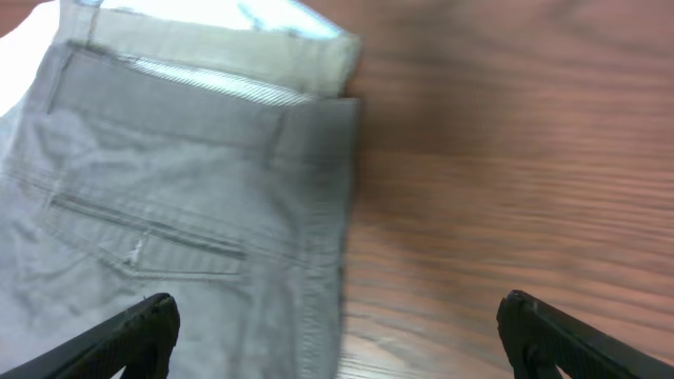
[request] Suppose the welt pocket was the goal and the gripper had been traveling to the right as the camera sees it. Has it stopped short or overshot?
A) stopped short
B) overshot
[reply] B
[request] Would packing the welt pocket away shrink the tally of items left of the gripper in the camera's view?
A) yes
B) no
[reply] A
